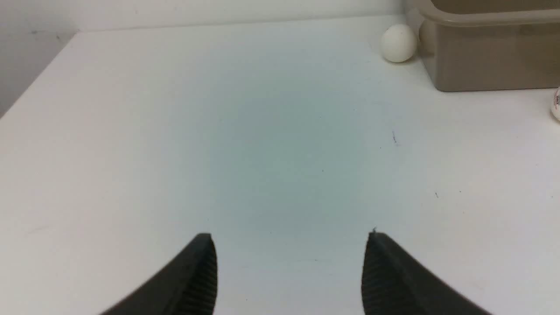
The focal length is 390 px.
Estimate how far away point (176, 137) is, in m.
0.38
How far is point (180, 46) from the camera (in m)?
0.52
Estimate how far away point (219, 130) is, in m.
0.38
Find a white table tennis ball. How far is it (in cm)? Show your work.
Location: (399, 37)
Endpoints: (398, 24), (398, 62)
Size in the image = 62 - 24 = 38 px
True size: about 4.0 cm
Depth = focal length * true size / size in the image = 390 * 4.0 / 38 = 41.1 cm
